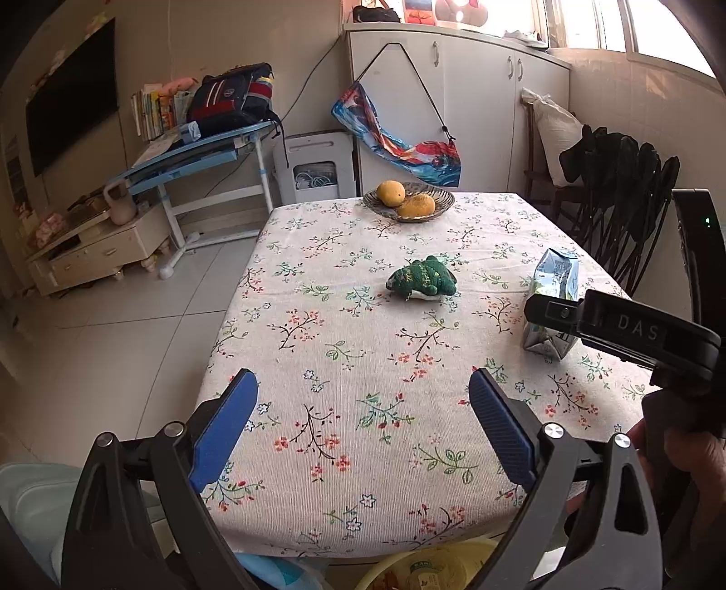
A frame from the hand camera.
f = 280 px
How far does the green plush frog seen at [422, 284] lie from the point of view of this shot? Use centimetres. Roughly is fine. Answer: Maybe 27 centimetres.
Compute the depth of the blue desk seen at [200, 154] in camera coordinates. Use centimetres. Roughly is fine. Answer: The camera is 86 centimetres from the blue desk seen at [200, 154].
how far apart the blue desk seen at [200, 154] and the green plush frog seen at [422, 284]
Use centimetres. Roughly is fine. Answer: My estimate is 105 centimetres.
